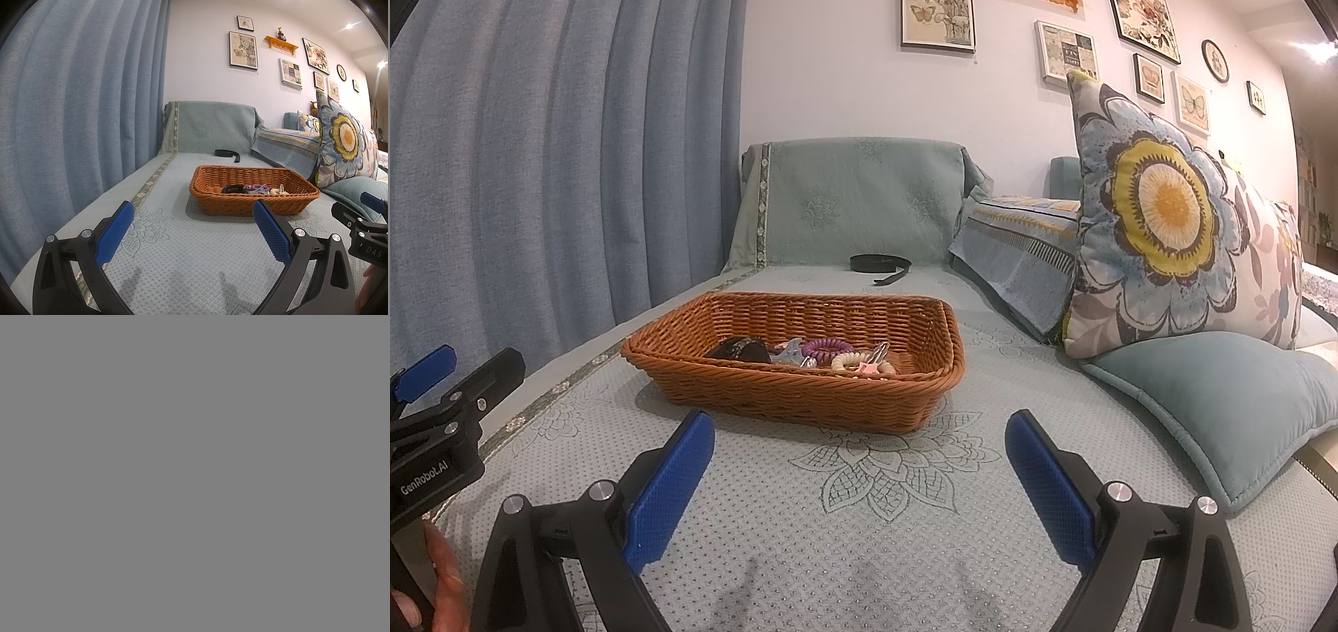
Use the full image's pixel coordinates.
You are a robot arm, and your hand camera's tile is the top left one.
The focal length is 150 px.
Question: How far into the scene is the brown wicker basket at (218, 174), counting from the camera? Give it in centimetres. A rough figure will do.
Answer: 43 centimetres, roughly.

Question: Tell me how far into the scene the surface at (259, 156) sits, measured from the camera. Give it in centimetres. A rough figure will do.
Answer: 105 centimetres or so.

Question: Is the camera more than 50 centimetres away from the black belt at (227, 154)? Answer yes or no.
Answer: Yes.

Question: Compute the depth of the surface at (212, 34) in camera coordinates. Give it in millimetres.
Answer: Close to 1169 millimetres.

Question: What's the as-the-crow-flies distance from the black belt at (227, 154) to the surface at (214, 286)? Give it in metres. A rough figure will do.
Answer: They're about 1.00 metres apart.

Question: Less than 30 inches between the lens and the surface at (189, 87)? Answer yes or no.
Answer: No.

